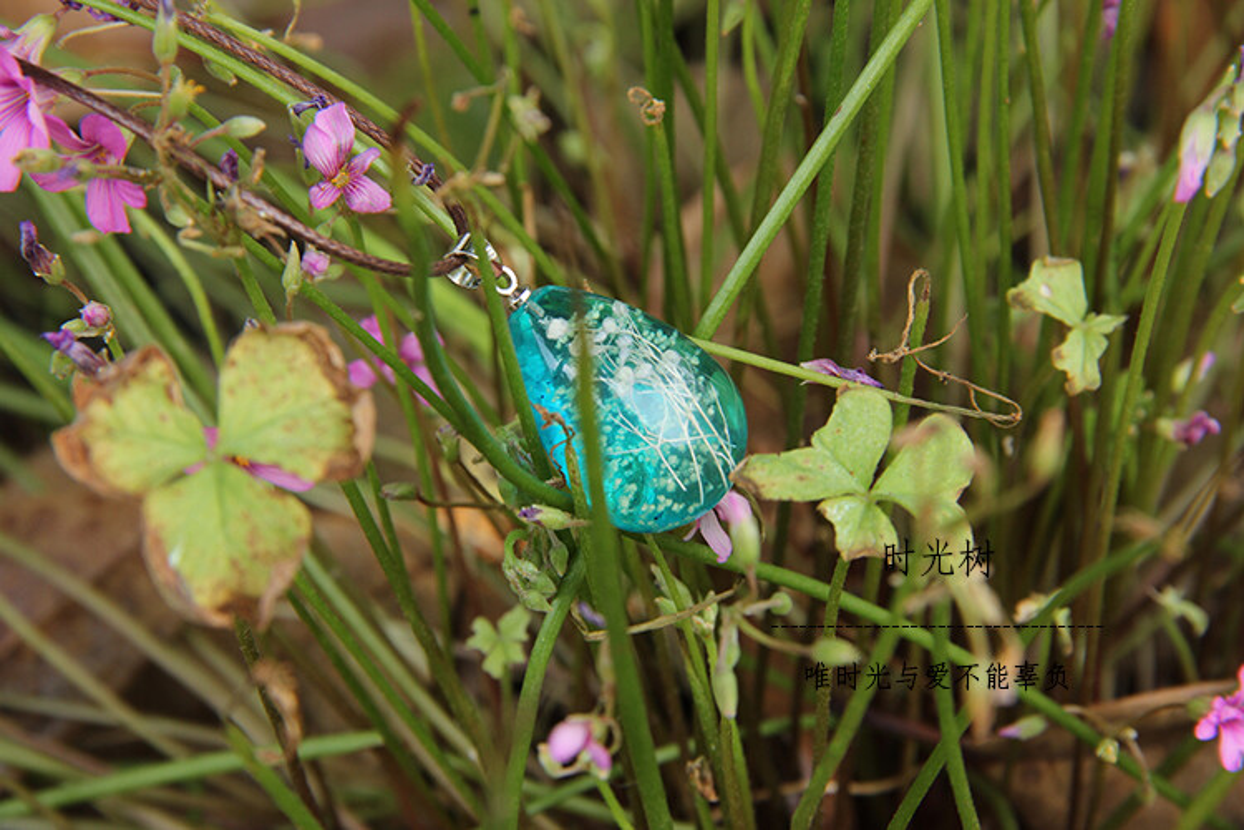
The depth at the yellow-green leaf at x=224, y=543 is 0.113 metres.
The vector from the pink flower at x=254, y=467 to the pendant necklace at x=629, y=392 has a length of 0.038 metres.
The pendant necklace at x=629, y=392 sits 0.140 metres from the camera.
The brown spotted leaf at x=294, y=404 sits 0.118 metres from the camera.
The camera is separated from the thin grass stalk at x=1125, y=417 by 0.150 metres.
Relative to the clover leaf at x=224, y=463, point x=370, y=180 is further back by 0.029 metres.
The pink flower at x=254, y=467 lies at roughly 0.129 metres from the camera.
Point x=782, y=473 lies at roughly 0.136 metres from the camera.
